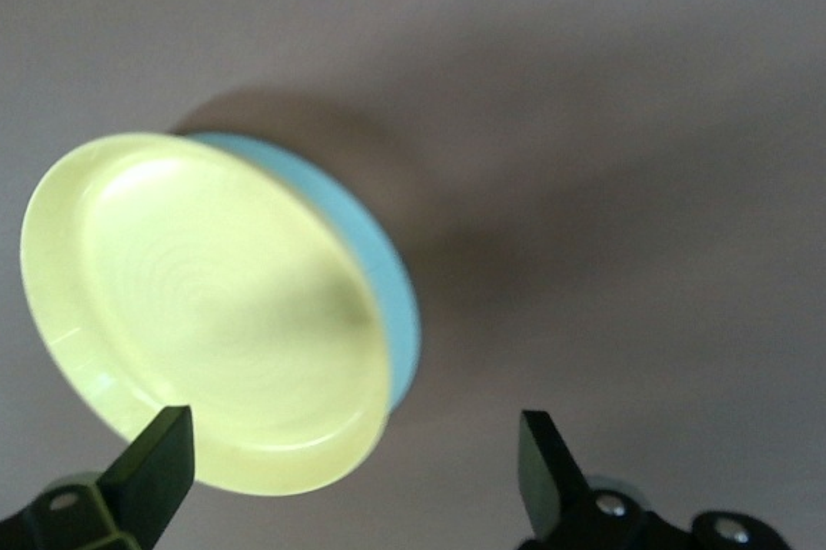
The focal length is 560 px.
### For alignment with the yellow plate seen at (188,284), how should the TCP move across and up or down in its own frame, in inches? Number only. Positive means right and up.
[-3.2, 0.8]

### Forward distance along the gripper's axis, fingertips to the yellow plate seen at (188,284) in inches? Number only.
3.4

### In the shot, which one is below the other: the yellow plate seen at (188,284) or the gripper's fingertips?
the gripper's fingertips

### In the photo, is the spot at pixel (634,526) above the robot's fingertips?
no

